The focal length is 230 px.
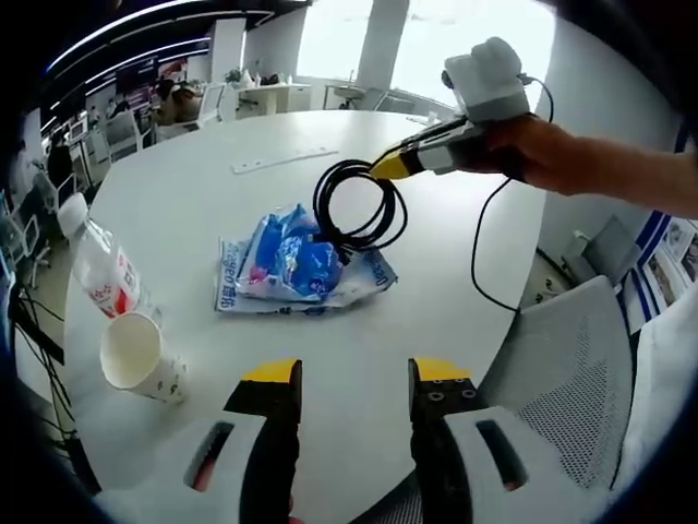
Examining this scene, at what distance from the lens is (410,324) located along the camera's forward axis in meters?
0.252

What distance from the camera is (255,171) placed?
448 millimetres

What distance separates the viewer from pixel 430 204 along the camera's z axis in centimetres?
45.9

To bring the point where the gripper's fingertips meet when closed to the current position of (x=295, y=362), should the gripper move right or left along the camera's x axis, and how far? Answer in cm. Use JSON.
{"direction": "left", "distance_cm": 2.6}

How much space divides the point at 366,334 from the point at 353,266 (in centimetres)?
9.2

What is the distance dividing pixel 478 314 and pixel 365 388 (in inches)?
7.21

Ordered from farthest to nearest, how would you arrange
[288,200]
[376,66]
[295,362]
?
[376,66]
[288,200]
[295,362]

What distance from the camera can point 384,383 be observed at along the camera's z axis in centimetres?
19.9

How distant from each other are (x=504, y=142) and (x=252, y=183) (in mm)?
428

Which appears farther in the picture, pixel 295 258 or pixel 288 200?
pixel 288 200

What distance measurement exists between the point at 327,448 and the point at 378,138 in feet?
2.897

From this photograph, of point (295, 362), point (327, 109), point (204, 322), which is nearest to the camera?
point (295, 362)

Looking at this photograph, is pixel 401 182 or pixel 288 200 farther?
pixel 401 182

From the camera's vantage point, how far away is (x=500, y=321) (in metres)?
0.272

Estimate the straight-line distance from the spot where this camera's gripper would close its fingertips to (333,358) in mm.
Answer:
100

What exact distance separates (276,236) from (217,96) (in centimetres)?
248.7

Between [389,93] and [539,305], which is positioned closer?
[539,305]

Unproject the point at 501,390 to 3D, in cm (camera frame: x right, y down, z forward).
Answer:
(17.8, 16.0, 20.7)

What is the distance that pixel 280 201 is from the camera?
1.240 feet

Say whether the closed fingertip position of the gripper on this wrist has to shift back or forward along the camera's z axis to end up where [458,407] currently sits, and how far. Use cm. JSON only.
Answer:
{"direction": "back", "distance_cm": 6.0}

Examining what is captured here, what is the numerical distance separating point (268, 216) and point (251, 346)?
17.0 centimetres

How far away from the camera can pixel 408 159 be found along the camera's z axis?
0.664ft

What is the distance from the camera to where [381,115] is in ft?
4.002

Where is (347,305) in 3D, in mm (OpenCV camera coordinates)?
(-10, 49, 247)

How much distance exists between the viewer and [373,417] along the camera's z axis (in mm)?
174

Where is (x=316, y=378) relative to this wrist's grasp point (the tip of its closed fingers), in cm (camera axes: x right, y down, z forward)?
(-3.4, 6.0, 6.9)

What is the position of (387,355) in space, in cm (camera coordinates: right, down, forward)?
(3.2, 9.8, 22.1)
